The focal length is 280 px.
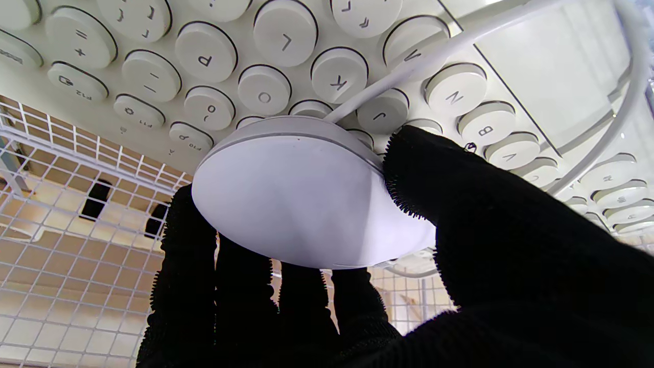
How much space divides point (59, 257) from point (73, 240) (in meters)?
0.02

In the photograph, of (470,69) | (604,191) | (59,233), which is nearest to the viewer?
(470,69)

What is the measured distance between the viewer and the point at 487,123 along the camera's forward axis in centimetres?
8.8

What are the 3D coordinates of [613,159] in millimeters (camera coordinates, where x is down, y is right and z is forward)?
(-10, 108, 100)

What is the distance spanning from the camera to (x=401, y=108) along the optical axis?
88mm

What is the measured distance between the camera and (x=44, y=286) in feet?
0.98

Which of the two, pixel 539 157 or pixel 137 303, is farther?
pixel 137 303

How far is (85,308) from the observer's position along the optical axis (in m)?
0.32

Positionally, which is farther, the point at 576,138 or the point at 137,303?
the point at 137,303

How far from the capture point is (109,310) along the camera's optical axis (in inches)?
12.88

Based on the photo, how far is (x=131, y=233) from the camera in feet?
1.19

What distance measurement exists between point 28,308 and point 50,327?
29mm

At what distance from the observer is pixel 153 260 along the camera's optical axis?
14.72 inches

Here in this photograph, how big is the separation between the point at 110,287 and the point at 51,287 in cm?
5.5

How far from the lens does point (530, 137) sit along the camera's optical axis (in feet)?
0.31

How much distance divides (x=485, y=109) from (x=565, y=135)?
3.3 centimetres

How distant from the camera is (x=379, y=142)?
10.2 cm

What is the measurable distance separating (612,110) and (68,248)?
0.46m

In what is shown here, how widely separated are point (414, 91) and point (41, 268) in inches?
16.27

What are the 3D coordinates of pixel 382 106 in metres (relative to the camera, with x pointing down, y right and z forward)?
(-0.025, 0.020, 0.088)

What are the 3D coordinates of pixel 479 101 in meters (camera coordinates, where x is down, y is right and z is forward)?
(-0.025, 0.048, 0.082)

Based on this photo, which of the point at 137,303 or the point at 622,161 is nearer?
the point at 622,161

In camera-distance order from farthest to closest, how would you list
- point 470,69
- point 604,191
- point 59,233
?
point 59,233 > point 604,191 > point 470,69
